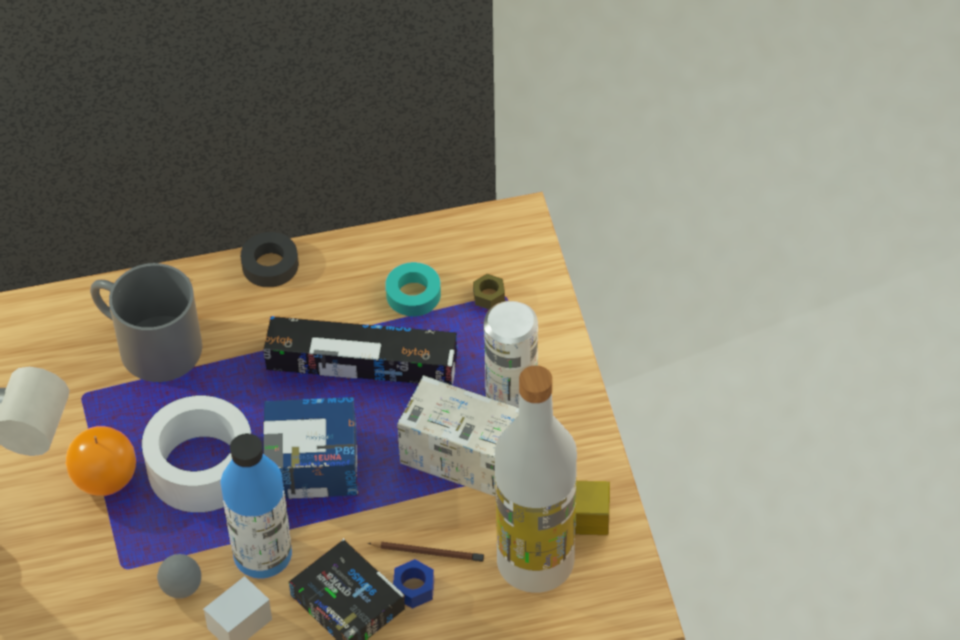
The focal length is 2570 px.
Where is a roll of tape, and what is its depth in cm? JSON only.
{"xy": [272, 272], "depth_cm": 272.4}
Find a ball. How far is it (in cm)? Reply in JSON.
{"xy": [179, 576], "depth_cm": 247.4}
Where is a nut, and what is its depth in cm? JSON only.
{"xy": [415, 572], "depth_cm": 250.5}
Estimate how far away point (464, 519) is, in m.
2.56
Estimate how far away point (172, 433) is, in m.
2.59
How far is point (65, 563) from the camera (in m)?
2.53
